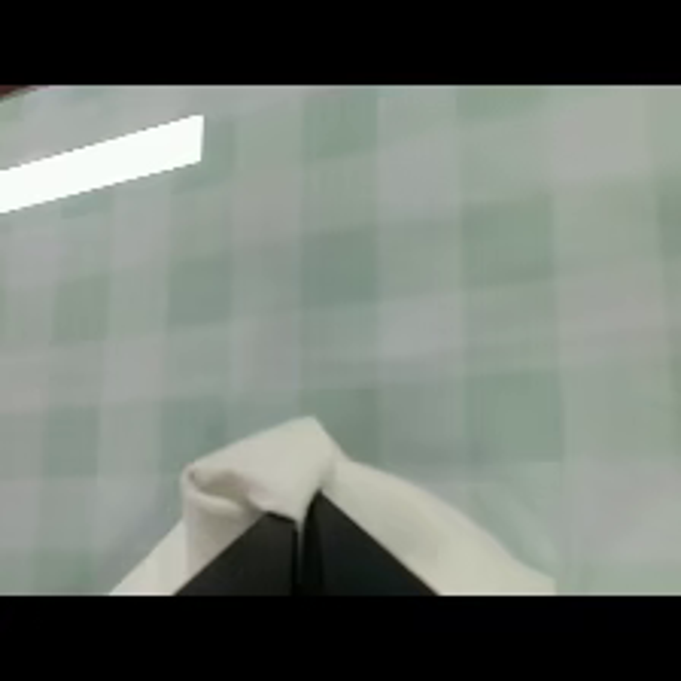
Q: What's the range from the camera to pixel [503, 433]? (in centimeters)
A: 28.0
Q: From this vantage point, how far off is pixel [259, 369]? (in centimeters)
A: 32.9
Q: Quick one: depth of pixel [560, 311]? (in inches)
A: 10.9
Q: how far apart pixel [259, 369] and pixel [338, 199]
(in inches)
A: 3.5
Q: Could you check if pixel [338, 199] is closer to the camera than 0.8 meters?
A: Yes
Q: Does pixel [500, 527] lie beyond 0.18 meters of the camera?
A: Yes
